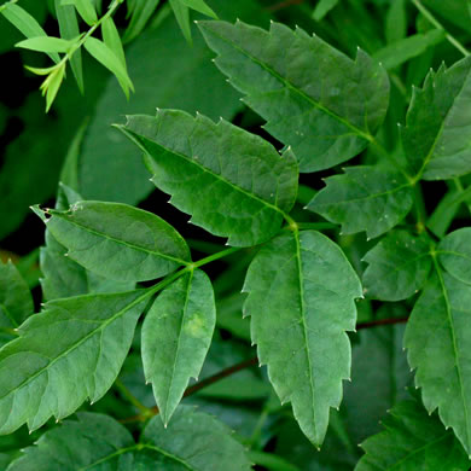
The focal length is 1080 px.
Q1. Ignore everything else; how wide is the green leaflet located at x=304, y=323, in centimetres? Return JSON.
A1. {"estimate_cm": 2.9}

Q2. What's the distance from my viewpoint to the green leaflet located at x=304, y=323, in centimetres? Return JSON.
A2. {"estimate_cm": 29.7}

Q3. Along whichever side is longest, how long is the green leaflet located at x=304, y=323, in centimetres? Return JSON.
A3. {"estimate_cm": 5.8}

